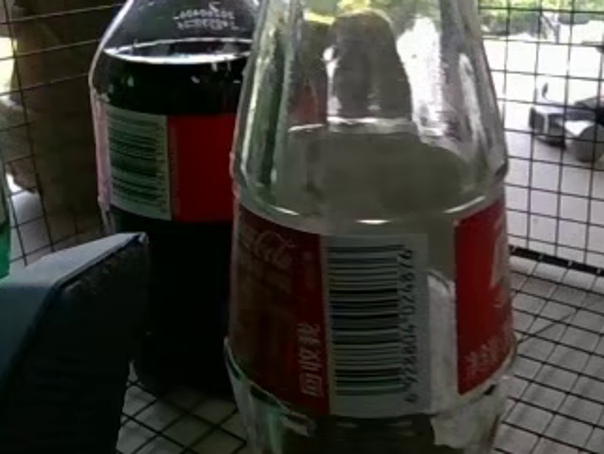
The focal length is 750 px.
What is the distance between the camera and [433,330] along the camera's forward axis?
0.124 meters

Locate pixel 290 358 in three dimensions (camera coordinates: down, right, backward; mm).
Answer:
(22, -2, -129)

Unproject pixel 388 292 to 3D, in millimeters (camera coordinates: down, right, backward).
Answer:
(11, 14, -122)

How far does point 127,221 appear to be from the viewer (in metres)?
0.224

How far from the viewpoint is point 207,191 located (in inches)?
8.22

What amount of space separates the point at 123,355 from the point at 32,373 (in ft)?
0.071

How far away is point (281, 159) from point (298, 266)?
0.018 metres

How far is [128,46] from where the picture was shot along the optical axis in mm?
210

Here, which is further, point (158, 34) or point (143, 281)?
point (158, 34)

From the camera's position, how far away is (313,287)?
0.406 feet

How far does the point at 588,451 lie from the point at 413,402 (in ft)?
0.392

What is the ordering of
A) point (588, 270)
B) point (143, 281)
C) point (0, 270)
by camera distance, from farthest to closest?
point (588, 270), point (0, 270), point (143, 281)

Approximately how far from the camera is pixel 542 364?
260mm

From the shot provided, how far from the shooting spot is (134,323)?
9.3 cm

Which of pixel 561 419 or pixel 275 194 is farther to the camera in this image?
pixel 561 419

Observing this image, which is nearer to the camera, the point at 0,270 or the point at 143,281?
the point at 143,281

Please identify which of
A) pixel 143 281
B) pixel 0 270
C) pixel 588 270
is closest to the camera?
pixel 143 281

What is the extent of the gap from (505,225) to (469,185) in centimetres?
1.6

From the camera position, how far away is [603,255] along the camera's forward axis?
1.062 feet

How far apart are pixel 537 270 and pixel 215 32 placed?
0.189m

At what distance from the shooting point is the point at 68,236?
1.119 feet

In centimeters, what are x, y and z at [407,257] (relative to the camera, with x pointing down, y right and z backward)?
(0.5, 1.7, -12.0)
